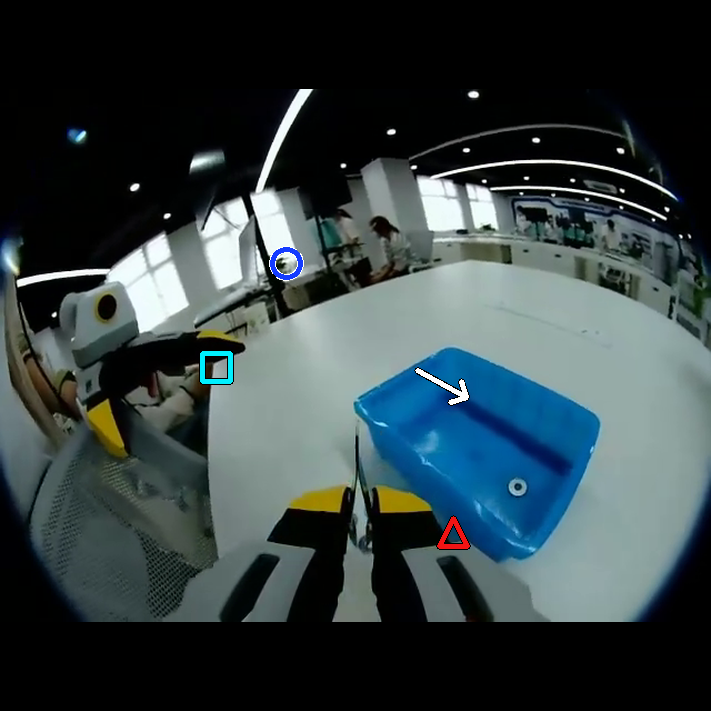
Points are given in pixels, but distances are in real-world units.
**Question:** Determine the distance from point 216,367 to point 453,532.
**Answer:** About 21.9 inches.

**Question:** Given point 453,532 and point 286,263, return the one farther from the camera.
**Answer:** Point 286,263.

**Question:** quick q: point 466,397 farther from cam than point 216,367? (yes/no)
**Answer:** No.

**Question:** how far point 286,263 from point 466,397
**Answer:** About 119.9 inches.

